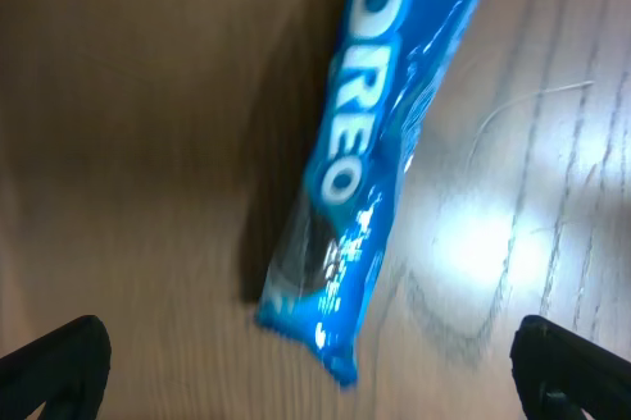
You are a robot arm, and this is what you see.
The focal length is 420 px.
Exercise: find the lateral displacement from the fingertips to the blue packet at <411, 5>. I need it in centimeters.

3.3 centimeters right, more or less.

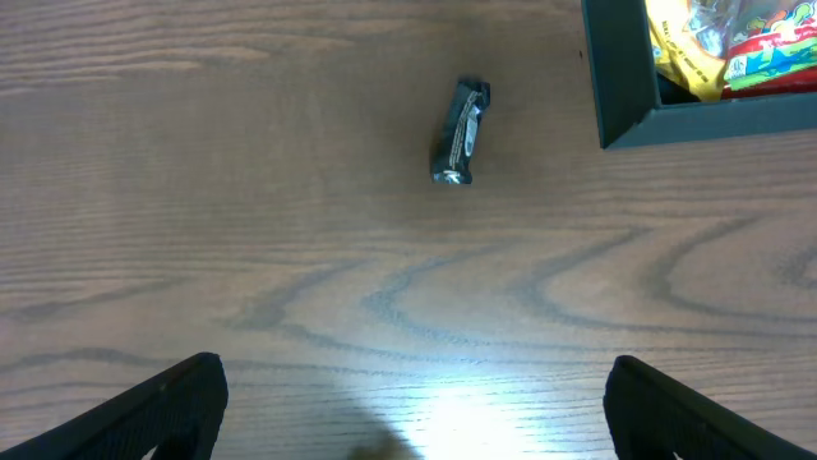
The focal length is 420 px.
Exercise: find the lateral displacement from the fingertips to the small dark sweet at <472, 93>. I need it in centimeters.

4.5 centimeters right, more or less.

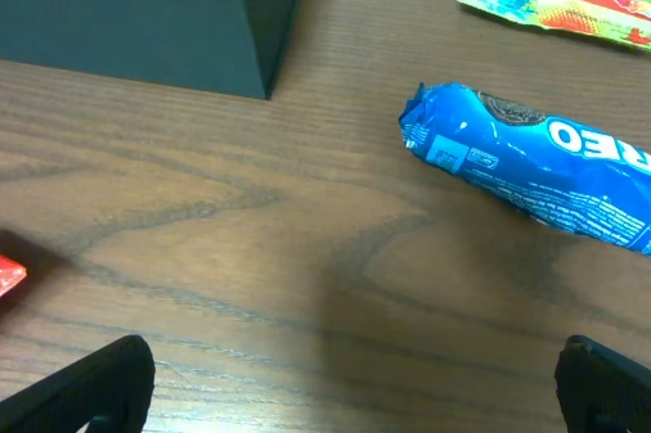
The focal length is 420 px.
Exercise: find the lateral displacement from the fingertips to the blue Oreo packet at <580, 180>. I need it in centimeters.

10.4 centimeters right, more or less.

